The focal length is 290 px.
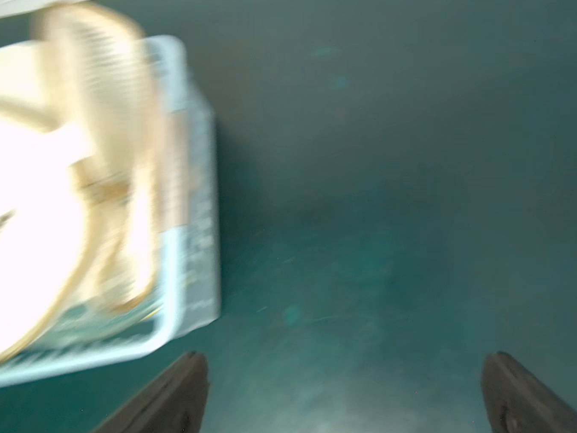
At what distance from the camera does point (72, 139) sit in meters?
0.219

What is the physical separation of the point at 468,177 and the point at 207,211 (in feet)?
0.792

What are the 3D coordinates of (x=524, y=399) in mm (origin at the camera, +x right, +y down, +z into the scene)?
(61, 45, 66)

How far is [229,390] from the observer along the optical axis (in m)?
0.249

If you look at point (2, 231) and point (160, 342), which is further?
point (2, 231)

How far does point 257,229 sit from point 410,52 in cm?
24.1

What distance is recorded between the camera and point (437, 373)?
8.46 inches

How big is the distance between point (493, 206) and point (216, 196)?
0.259 meters

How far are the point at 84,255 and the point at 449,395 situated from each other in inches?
10.86

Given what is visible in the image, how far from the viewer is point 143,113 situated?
222 mm

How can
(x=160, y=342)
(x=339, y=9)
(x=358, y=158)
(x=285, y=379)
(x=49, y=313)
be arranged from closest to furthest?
(x=160, y=342), (x=49, y=313), (x=285, y=379), (x=358, y=158), (x=339, y=9)

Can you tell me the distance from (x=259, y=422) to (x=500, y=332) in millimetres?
205

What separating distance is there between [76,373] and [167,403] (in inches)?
10.01

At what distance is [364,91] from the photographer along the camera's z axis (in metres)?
0.290

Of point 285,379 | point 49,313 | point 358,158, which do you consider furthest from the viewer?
point 358,158

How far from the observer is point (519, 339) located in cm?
20.6

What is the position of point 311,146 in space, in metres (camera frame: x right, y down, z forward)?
(0.025, -0.065, 0.285)

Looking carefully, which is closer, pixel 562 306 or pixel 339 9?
pixel 562 306

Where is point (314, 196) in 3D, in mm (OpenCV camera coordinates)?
(27, -18, 272)

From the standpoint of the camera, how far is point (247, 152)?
29.6 cm

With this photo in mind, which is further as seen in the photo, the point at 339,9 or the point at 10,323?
the point at 339,9

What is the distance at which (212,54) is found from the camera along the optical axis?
33.8 cm

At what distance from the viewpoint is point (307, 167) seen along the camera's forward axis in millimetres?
280
